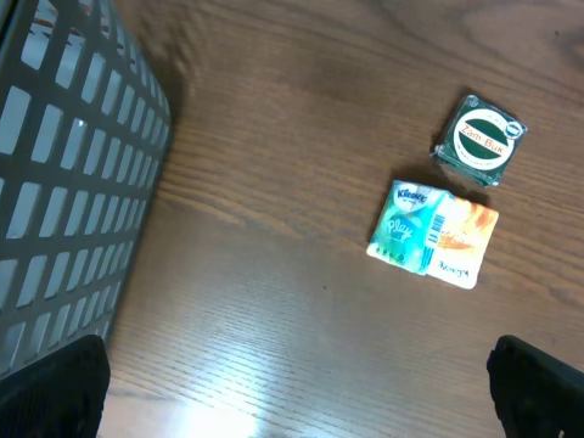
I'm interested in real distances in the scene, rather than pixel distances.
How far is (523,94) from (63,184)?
0.402m

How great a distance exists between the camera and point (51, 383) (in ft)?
0.259

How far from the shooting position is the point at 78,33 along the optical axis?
0.623 ft

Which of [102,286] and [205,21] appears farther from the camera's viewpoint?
[205,21]

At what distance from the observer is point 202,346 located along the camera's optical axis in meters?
0.380

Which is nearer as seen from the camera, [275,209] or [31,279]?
[31,279]

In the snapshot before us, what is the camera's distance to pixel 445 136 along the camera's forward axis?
1.176ft

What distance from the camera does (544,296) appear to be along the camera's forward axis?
1.224 feet

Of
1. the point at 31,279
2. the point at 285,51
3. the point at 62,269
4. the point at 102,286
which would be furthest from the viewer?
the point at 285,51

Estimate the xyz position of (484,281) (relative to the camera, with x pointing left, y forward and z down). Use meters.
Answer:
(-0.185, 0.375, 0.060)

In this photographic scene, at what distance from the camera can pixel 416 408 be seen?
1.221 feet

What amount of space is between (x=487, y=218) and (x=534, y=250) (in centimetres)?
7.1

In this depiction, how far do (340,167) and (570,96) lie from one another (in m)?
0.236

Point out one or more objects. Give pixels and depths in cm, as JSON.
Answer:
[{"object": "grey basket", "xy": [37, 181], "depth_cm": 18.6}]

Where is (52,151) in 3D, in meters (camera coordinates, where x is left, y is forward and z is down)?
(0.117, 0.193, -0.033)

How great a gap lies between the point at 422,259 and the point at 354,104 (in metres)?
0.164

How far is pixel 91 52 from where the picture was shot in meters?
0.202

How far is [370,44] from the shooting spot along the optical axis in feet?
1.273
